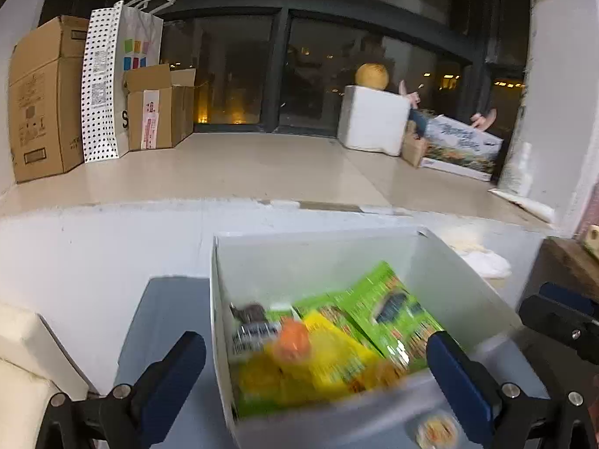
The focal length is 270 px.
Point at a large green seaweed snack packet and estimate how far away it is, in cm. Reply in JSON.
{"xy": [379, 303], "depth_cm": 30.6}
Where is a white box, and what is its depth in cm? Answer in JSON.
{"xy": [287, 267], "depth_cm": 32.3}
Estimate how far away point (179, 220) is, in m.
0.326
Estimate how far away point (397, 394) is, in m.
0.153
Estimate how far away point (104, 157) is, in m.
0.452
